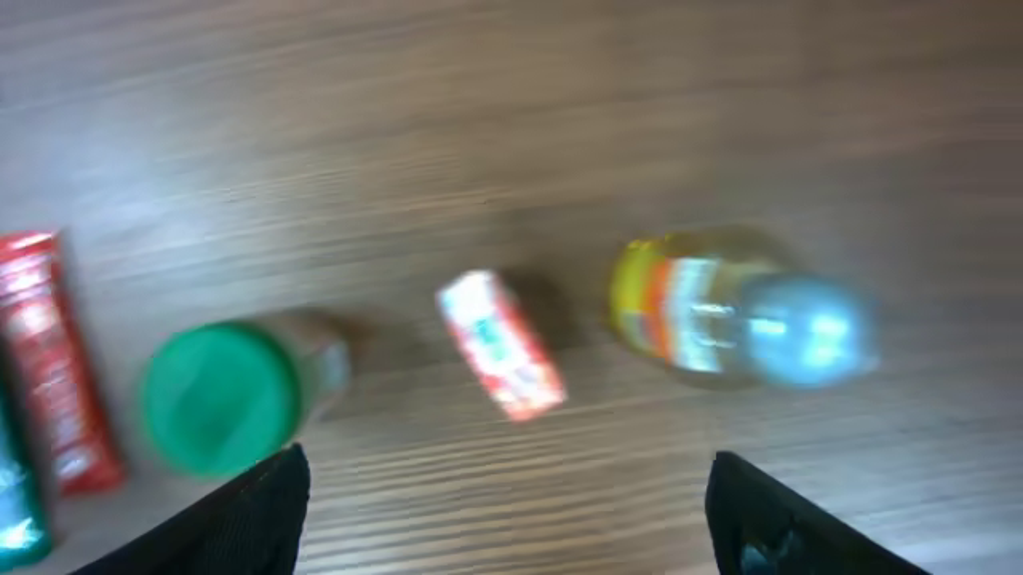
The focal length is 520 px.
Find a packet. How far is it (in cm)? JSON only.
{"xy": [504, 366], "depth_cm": 24.6}
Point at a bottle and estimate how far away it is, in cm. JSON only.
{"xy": [728, 312], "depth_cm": 15.1}
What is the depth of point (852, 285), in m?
0.29
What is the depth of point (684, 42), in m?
0.29
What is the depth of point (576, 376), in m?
0.30
